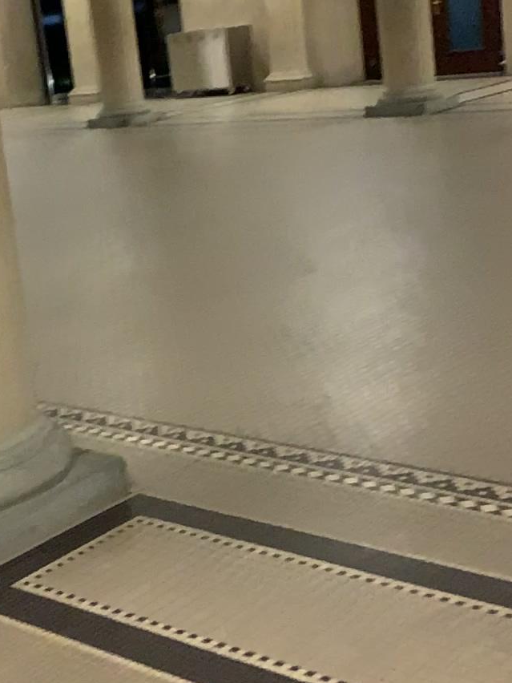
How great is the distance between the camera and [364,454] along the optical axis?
392 centimetres

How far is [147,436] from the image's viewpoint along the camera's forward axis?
425cm

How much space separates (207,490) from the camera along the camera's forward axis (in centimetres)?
379

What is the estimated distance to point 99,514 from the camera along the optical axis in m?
3.67

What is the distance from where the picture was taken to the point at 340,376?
4659mm

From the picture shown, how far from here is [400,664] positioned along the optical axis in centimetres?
272

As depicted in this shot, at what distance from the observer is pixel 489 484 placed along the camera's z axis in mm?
3620
